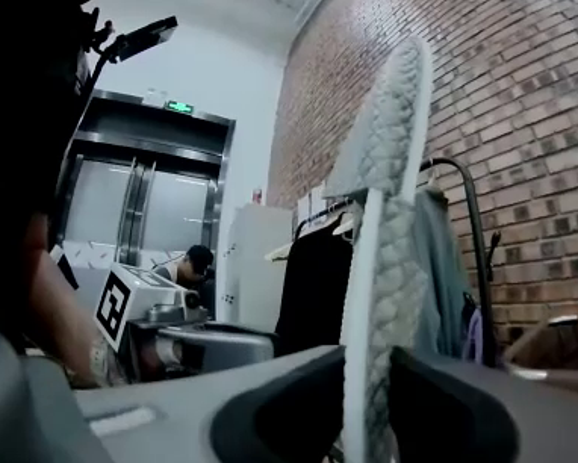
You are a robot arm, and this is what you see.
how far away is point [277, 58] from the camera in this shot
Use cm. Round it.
Approximately 356 cm.
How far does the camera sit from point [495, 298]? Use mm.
Approximately 485 mm.
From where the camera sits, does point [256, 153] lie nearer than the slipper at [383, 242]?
No.
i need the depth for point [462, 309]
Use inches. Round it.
Approximately 16 in.
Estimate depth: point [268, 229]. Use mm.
Approximately 1973 mm.
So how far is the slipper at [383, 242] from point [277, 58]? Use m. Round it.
Approximately 4.58 m.
